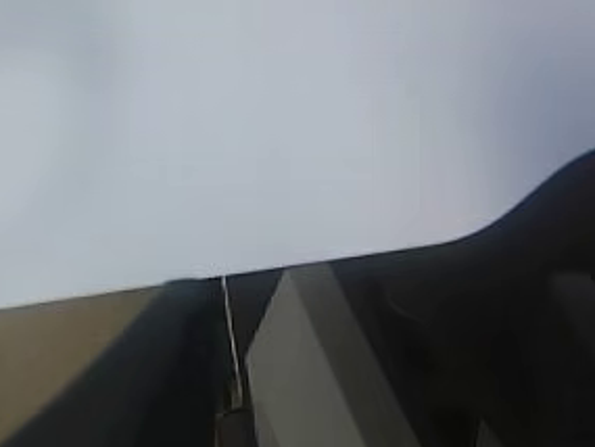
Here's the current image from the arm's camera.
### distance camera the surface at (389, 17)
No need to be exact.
305 mm

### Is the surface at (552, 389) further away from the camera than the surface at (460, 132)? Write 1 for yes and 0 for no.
0

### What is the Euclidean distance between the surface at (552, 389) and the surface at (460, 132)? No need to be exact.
210 mm

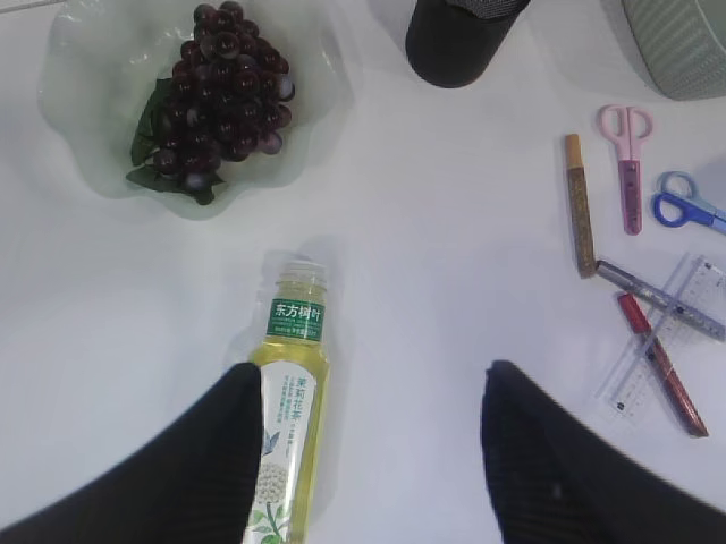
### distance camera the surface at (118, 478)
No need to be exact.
76 mm

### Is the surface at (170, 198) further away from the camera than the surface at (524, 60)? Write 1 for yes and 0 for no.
0

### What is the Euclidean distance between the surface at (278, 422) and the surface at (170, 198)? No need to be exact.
178 mm

